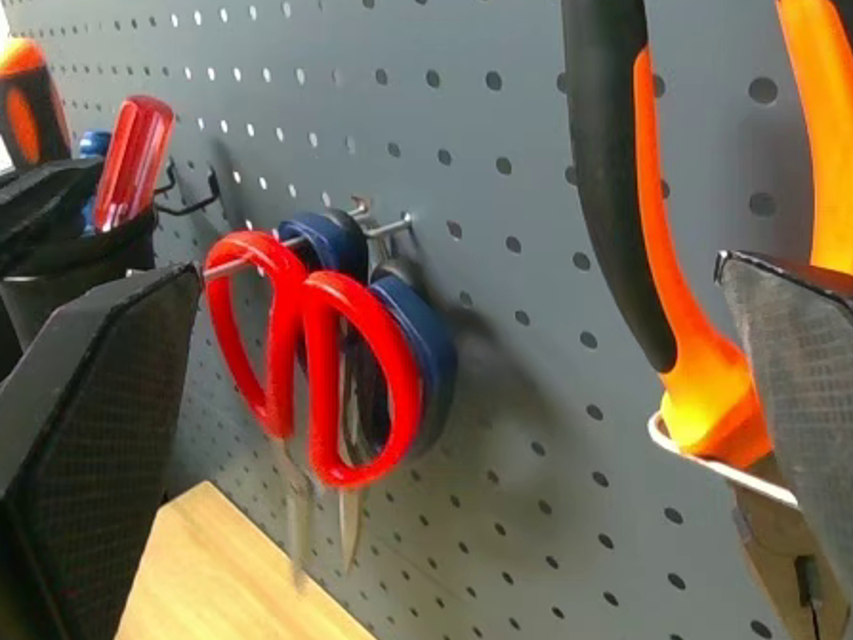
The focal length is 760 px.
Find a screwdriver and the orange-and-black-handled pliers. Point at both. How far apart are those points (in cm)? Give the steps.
Screwdriver: pixel (29, 115), depth ≈ 29.3 cm
Orange-and-black-handled pliers: pixel (848, 77), depth ≈ 12.7 cm
Difference in the image plane ≈ 21.9 cm
Depth difference = 29.3 - 12.7 = 16.6 cm
Straight-line distance = √(difference in the image plane² + depth difference²) = √(21.9² + 16.6²) = 27.5 cm
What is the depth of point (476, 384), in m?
0.264
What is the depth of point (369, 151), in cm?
26.5
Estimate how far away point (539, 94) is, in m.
0.197
